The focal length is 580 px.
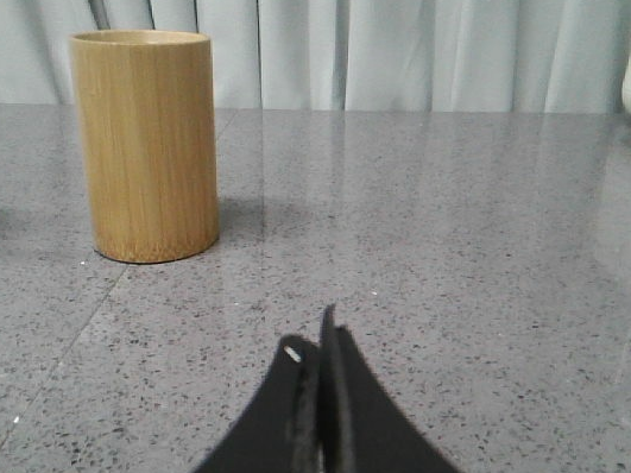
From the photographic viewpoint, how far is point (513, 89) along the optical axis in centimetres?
73.5

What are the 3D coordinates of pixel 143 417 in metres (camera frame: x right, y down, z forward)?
(-0.069, 0.073, 0.238)

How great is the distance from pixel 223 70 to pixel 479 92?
0.323 meters

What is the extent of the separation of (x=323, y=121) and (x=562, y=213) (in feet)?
1.105

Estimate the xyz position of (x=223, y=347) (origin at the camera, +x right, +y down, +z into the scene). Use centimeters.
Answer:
(-4.4, 5.3, 28.2)

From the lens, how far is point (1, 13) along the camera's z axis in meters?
0.712

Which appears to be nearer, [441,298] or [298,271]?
[441,298]

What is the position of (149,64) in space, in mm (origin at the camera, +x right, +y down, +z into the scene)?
(-89, -92, 310)

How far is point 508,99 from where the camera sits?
0.733m

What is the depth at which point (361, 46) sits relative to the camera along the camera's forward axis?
707 millimetres

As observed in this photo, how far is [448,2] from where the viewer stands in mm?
687

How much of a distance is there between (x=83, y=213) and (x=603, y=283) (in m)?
0.351

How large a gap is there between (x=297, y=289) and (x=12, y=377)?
147mm

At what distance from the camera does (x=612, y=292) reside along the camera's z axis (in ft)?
1.099

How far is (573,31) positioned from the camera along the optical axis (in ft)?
2.260

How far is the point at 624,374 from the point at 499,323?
0.194 ft

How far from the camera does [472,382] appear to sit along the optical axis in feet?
0.857

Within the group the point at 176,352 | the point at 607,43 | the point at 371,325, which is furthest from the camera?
the point at 607,43

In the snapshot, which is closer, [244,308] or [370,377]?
[370,377]

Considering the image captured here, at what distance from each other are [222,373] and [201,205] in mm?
131

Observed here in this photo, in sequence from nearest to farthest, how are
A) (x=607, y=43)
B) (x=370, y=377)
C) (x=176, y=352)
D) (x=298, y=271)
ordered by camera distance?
(x=370, y=377), (x=176, y=352), (x=298, y=271), (x=607, y=43)

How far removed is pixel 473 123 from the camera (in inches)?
27.52
